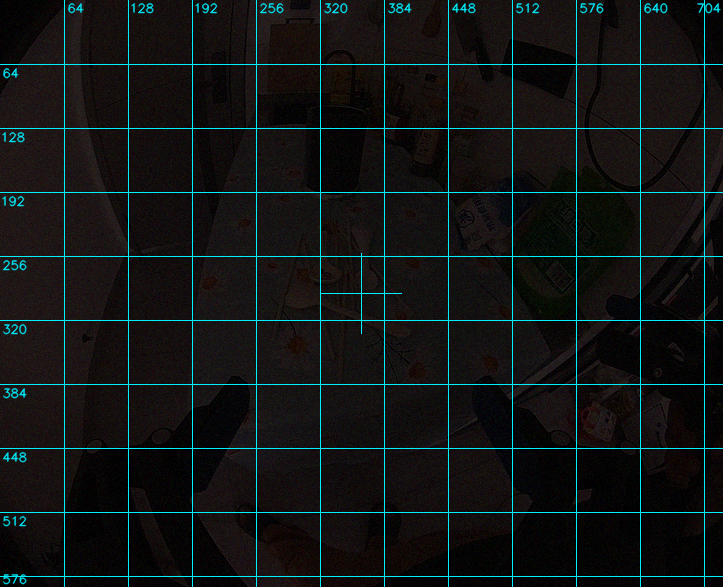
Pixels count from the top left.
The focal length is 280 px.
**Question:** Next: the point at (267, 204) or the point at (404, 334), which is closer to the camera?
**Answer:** The point at (404, 334).

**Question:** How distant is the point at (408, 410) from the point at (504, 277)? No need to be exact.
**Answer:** 27 centimeters.

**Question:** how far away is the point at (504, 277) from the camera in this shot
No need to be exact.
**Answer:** 42 centimeters.

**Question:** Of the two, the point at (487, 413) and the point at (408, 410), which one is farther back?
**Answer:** The point at (408, 410).

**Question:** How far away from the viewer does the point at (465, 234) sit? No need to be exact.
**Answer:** 46 centimeters.

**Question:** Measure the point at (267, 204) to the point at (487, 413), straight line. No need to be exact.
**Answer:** 48 centimeters.

